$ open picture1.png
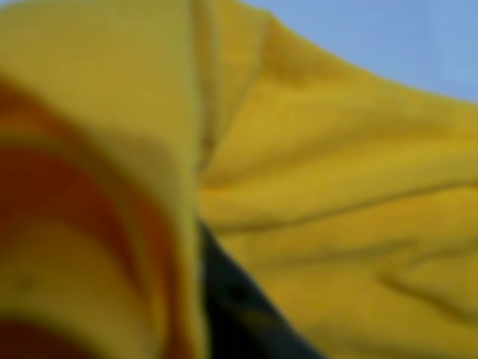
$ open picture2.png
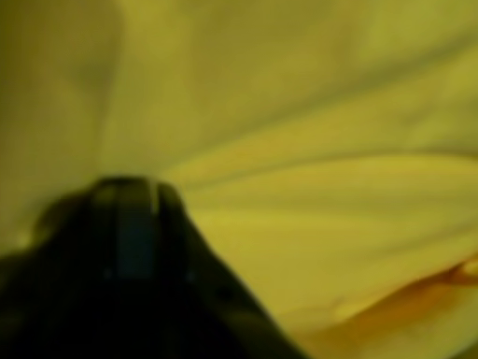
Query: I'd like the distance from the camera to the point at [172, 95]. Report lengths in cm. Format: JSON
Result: {"value_cm": 12}
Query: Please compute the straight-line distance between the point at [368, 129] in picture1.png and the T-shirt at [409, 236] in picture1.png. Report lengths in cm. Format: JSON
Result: {"value_cm": 5}
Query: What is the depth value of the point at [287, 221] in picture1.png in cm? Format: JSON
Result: {"value_cm": 18}
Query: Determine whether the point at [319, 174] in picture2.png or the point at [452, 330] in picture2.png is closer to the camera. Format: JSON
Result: {"value": "point at [319, 174] in picture2.png"}
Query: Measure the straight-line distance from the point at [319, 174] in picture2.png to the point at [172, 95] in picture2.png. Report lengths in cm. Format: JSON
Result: {"value_cm": 6}
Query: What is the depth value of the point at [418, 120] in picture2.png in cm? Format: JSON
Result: {"value_cm": 18}
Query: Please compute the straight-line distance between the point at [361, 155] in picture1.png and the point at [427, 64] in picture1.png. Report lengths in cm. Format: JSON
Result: {"value_cm": 7}
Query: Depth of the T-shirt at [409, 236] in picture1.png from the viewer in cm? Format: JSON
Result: {"value_cm": 22}
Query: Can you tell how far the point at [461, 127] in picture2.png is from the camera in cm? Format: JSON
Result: {"value_cm": 20}
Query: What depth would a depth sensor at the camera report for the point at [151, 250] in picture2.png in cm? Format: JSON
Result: {"value_cm": 9}
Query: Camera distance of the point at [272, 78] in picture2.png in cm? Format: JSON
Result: {"value_cm": 13}
